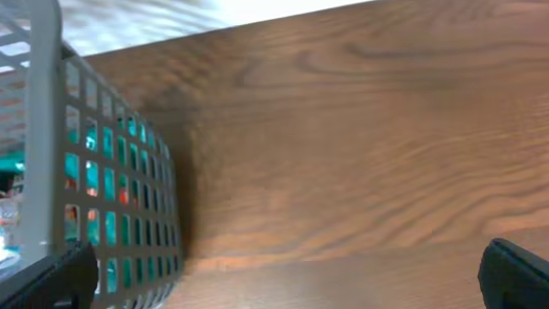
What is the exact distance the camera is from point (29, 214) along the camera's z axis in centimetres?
18.4

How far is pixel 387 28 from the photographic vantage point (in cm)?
48.1

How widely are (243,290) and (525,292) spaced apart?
0.392 meters

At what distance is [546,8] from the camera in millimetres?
446

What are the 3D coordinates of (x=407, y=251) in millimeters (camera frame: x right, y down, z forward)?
(161, 118, 403)

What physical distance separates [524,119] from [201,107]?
1.437 feet

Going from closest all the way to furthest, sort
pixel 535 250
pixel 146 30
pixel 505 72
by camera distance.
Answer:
1. pixel 535 250
2. pixel 505 72
3. pixel 146 30

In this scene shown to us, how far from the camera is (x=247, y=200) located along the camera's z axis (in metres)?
0.454

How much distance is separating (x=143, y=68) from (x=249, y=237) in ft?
1.013

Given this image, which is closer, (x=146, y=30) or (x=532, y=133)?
(x=532, y=133)

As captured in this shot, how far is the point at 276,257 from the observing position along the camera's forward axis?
1.407 feet

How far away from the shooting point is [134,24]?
50.3 cm

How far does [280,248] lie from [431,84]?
298 millimetres

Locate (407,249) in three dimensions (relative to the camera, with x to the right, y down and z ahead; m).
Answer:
(0.161, 0.115, 0.403)

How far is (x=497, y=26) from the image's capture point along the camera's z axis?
1.485 feet

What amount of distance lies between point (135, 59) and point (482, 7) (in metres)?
0.528

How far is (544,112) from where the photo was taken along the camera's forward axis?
0.413 metres

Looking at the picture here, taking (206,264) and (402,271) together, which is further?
(206,264)

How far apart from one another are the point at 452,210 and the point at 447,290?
0.309 ft

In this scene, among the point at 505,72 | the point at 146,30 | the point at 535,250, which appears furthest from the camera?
the point at 146,30

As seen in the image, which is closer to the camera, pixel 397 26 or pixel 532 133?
pixel 532 133

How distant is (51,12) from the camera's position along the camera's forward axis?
0.223 metres

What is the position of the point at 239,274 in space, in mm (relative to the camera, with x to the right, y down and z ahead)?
(-42, 151, 431)
